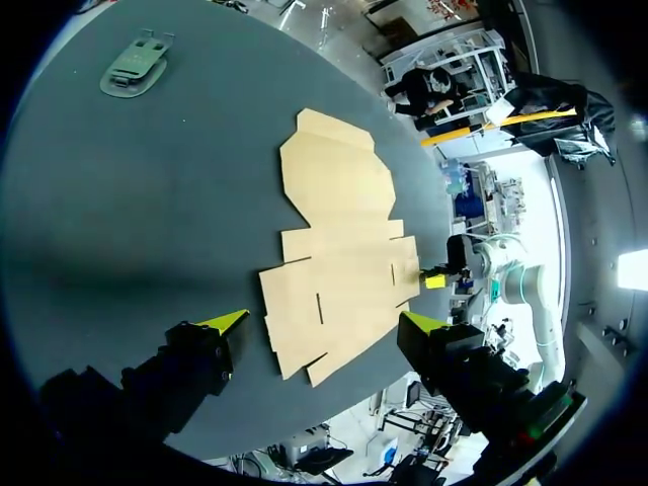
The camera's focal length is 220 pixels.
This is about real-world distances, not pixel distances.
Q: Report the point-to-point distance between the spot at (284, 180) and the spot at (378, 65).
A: around 11.1 ft
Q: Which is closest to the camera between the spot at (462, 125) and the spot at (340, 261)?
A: the spot at (340, 261)
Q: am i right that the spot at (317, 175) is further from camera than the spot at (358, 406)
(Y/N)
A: N
